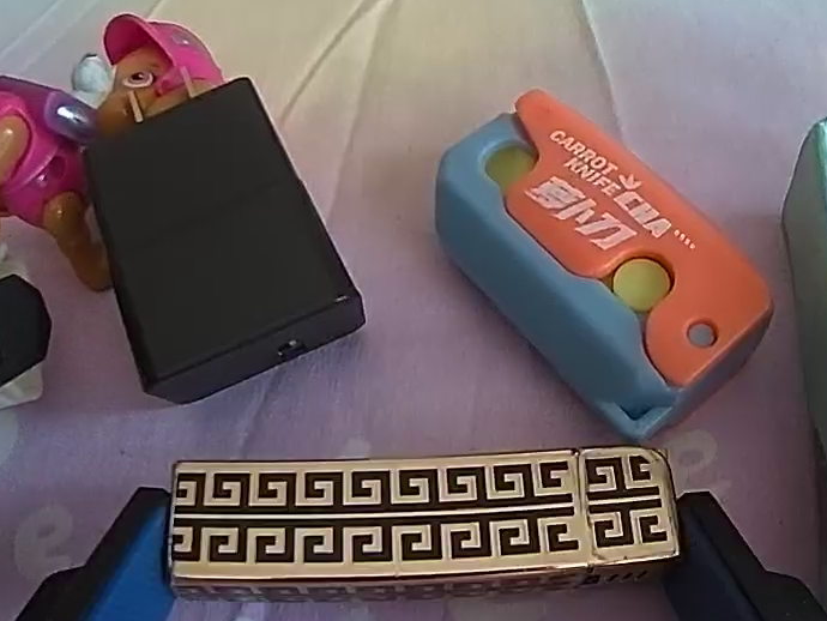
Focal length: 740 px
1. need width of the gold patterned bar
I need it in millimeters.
21 mm.
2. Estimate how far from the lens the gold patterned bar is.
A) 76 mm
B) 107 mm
B
